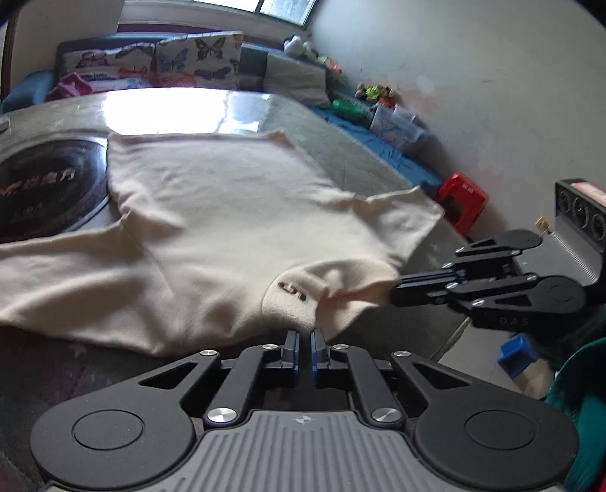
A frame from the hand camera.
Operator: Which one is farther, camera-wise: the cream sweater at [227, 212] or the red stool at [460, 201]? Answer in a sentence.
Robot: The red stool is further away.
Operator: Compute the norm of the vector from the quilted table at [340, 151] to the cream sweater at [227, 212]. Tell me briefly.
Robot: Around 35.0 cm.
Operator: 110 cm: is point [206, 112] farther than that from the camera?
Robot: no
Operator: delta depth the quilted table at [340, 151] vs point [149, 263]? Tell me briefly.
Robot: Something like 34.4 cm.
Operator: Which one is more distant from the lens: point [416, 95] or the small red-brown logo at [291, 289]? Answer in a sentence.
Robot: Point [416, 95] is the more distant one.
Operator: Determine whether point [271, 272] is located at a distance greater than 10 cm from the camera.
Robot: yes
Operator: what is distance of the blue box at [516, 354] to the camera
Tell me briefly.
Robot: About 132.5 cm.
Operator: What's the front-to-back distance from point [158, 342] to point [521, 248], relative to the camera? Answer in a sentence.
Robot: Point [521, 248] sits 3.2 cm further back.
